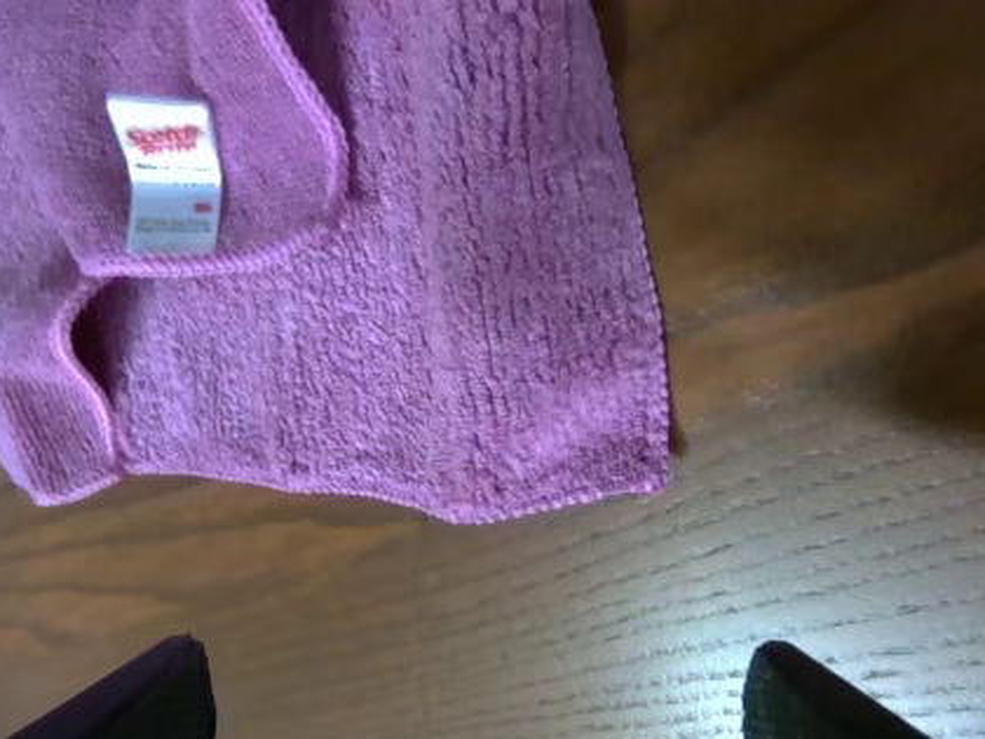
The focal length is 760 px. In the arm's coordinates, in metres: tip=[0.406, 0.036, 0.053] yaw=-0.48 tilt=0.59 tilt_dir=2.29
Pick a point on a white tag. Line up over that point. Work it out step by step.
White tag: pixel (162, 127)
Where the gripper would land: (647, 536)
Gap right in the picture: about -0.102 m
Gap up in the picture: about 0.080 m
Picture right, in the arm's axes = (cos(yaw), sin(yaw)) = (cos(-0.48), sin(-0.48)) = (0.887, -0.462)
Picture up, in the arm's axes = (-sin(yaw), cos(yaw)) = (0.462, 0.887)
Move = gap right * picture right + gap up * picture up = -0.102 * (0.887, -0.462) + 0.080 * (0.462, 0.887) = (-0.054, 0.118) m
Target = tip + move = (0.406, 0.036) + (-0.054, 0.118) = (0.352, 0.154) m
Distance to move = sqrt((-0.054)^2 + 0.118^2) = 0.130 m
Lined up before moving (within 0.02 m)? 0.130 >= 0.02, so no
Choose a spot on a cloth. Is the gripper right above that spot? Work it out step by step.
Cloth: pixel (402, 350)
Where the gripper would land: (647, 536)
Gap right in the picture: about -0.057 m
Gap up in the picture: about 0.032 m
Picture right, in the arm's axes = (cos(yaw), sin(yaw)) = (cos(-0.48), sin(-0.48)) = (0.887, -0.462)
Picture up, in the arm's axes = (-sin(yaw), cos(yaw)) = (0.462, 0.887)
Move = gap right * picture right + gap up * picture up = -0.057 * (0.887, -0.462) + 0.032 * (0.462, 0.887) = (-0.036, 0.055) m
Target = tip + move = (0.406, 0.036) + (-0.036, 0.055) = (0.370, 0.091) m
Distance to move = sqrt((-0.036)^2 + 0.055^2) = 0.066 m
Lined up (within 0.02 m)? 0.066 >= 0.02, so no
